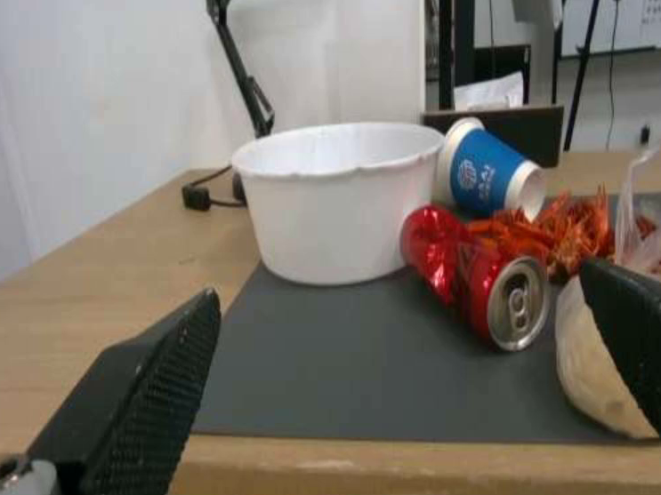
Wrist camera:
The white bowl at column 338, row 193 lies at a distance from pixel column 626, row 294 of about 11 inches.
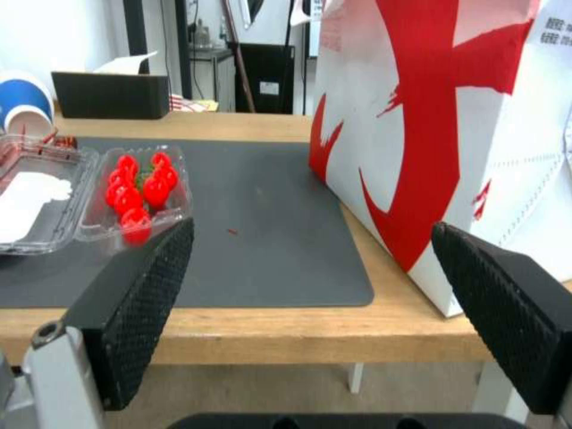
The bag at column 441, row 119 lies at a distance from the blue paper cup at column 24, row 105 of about 24 inches.
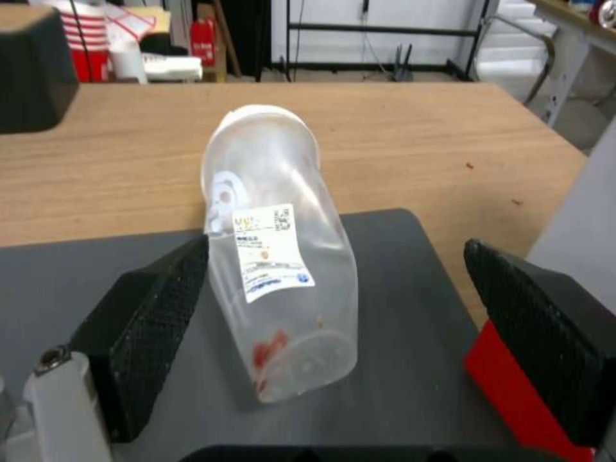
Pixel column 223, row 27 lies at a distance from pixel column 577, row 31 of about 80 inches.
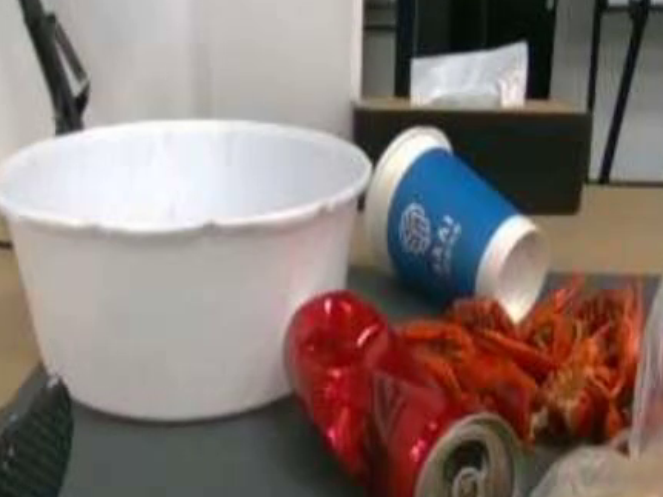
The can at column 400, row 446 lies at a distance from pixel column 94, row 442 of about 7 inches.
